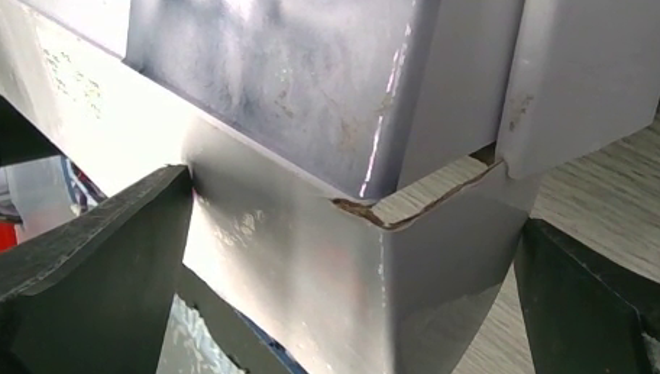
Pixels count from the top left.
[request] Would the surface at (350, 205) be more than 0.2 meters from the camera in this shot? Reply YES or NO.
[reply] NO
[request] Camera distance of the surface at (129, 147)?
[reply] 17.5 centimeters
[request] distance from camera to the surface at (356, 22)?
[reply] 9.5 centimeters
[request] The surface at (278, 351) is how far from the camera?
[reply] 34.2 centimeters
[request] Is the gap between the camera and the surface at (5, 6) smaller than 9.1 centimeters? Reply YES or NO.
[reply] NO
